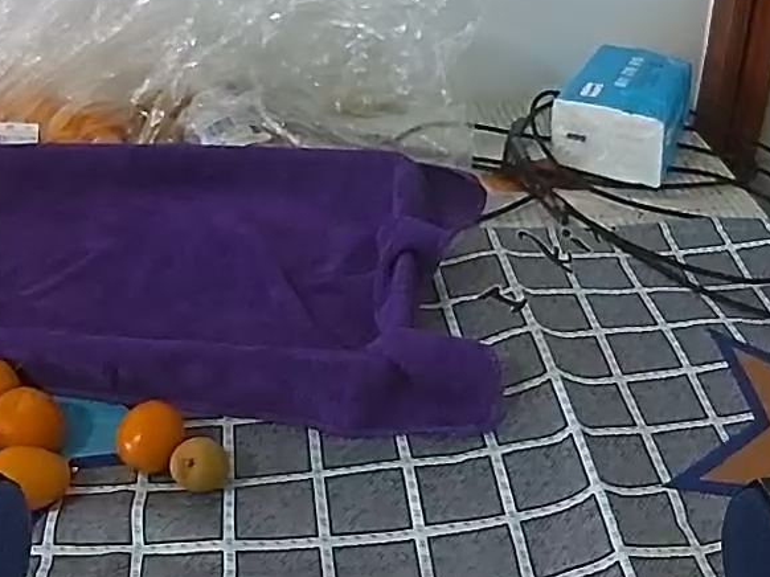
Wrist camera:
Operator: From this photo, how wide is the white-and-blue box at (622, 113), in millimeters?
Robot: 96 millimeters
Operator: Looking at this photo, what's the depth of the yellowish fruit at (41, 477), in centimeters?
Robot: 34.4 centimeters
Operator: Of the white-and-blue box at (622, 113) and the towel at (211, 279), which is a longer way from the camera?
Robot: the white-and-blue box
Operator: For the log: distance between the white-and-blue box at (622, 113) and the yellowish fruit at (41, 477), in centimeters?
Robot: 45.3 centimeters
